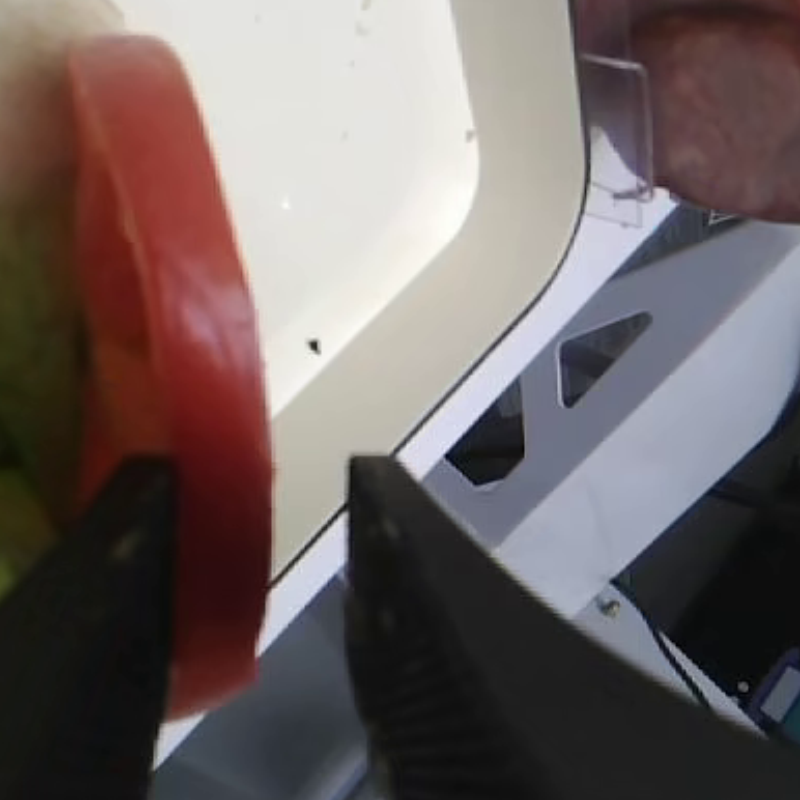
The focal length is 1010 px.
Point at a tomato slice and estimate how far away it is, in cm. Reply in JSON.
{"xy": [175, 340], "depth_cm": 10.9}
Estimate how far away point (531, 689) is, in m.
0.069
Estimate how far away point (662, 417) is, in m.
0.440
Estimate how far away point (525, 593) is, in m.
0.086
